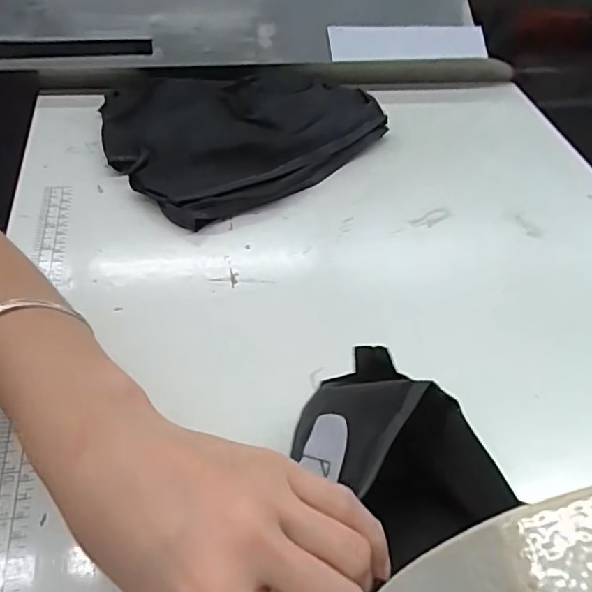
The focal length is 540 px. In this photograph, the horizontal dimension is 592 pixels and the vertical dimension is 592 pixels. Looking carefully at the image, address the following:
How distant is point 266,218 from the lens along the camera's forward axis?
0.449m

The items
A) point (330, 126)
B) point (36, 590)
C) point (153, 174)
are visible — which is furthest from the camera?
point (330, 126)

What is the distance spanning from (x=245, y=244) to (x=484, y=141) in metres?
0.283

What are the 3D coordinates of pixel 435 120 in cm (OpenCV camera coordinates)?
(14.5, -18.4, 57.7)

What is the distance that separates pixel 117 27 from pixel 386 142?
1.334 feet

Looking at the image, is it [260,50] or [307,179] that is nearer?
[307,179]

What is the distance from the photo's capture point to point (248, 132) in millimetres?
496

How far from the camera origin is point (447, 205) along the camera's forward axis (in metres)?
0.481

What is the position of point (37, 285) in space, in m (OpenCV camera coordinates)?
(-0.129, -0.005, 0.263)

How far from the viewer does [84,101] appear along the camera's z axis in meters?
0.545

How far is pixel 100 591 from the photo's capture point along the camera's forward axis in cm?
25.5

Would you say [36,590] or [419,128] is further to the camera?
[419,128]

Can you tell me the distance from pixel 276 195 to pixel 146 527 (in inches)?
12.88

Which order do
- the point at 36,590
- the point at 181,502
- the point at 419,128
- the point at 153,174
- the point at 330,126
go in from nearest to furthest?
the point at 181,502, the point at 36,590, the point at 153,174, the point at 330,126, the point at 419,128

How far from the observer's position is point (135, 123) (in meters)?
0.480

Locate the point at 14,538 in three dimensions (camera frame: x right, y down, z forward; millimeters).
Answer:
(-142, 122, 266)

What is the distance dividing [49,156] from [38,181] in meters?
0.034

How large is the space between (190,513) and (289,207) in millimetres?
313

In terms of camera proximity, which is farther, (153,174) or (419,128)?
(419,128)

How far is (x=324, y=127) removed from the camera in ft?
1.632

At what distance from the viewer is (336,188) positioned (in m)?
0.478

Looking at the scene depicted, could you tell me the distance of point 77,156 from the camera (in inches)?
19.00

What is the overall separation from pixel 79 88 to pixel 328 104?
0.261 meters
